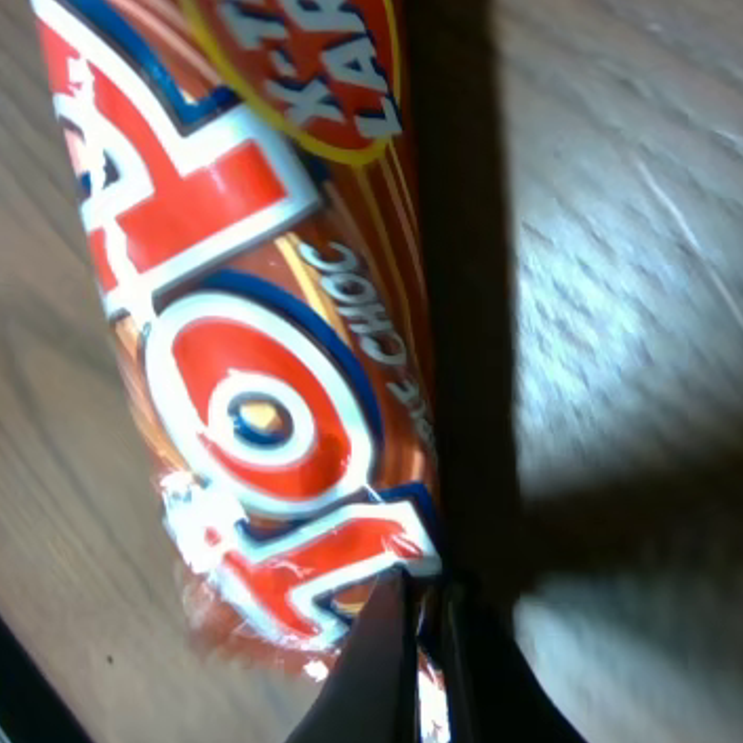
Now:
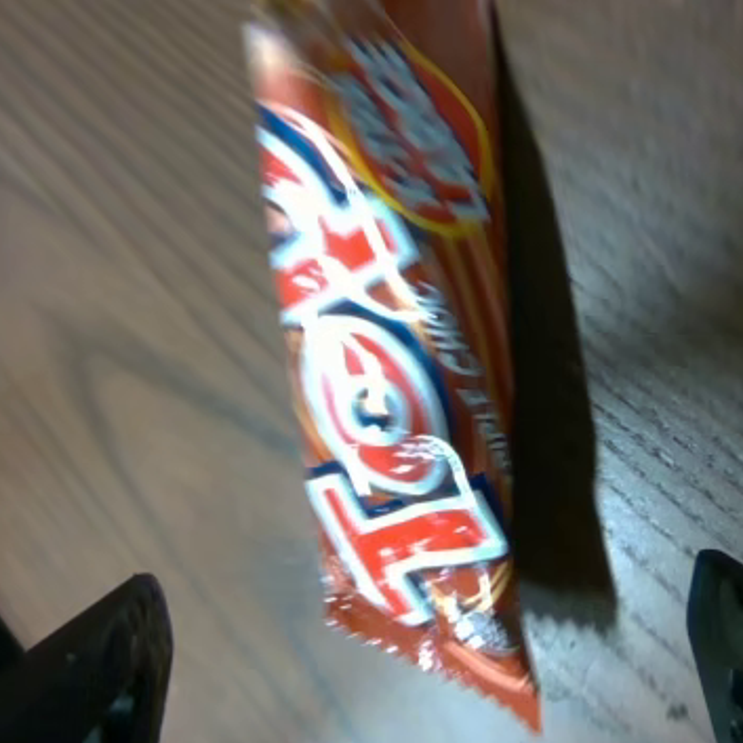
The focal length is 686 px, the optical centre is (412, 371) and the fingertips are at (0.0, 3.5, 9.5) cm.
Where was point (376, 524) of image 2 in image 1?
[268, 551]
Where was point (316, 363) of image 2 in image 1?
[169, 366]
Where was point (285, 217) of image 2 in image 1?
[85, 144]
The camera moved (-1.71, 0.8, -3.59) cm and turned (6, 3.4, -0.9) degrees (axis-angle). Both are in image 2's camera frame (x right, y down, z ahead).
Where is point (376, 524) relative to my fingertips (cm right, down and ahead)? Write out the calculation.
Same point in image 1: (268, 551)
Lens distortion: small
With the camera's turn undone = (268, 551) rotated by (-6, -3.4, 0.9) degrees = (216, 631)
Disparity in x = 216 - 376 = -160 px
Pixels from centre = 216 - 412 = -196 px
Depth = (focal length * move right - pixels from centre * move ahead) / disparity = (686 * (-1.71) - (-196) * (-3.59)) / (-160) = (-1173.06 - 703.64) / (-160) = -1876.7 / (-160) = 11.7 cm
Right of the camera = (x - centre x) * depth / focal length = (376 - 412) * 11.7 / 686 = -0.6 cm
Down from the camera = (y - centre y) * depth / focal length = (524 - 371) * 11.7 / 686 = 2.6 cm
From the fingertips = (right, down, depth) - fingertips = (-0.6, 2.6, 11.7) - (0.0, 3.5, 9.5) = (-0.6, -0.9, 2.2) cm
Between the fingers? no
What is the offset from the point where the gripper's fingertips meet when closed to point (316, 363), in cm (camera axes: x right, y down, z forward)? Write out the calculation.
Same point in image 1: (169, 366)
Lens distortion: small
With the camera's turn undone = (169, 366) rotated by (-6, -3.4, 0.9) degrees = (120, 435)
Disparity in x = 120 - 316 = -196 px
Pixels from centre = 120 - 412 = -292 px
Depth = (focal length * move right - pixels from centre * move ahead) / disparity = (686 * (-1.71) - (-292) * (-3.59)) / (-196) = (-1173.06 - 1048.28) / (-196) = -2221.34 / (-196) = 11.3 cm
Right of the camera = (x - centre x) * depth / focal length = (316 - 412) * 11.3 / 686 = -1.6 cm
Down from the camera = (y - centre y) * depth / focal length = (363 - 371) * 11.3 / 686 = -0.1 cm
From the fingertips = (right, down, depth) - fingertips = (-1.6, -0.1, 11.3) - (0.0, 3.5, 9.5) = (-1.6, -3.6, 1.8) cm
Between the fingers? no
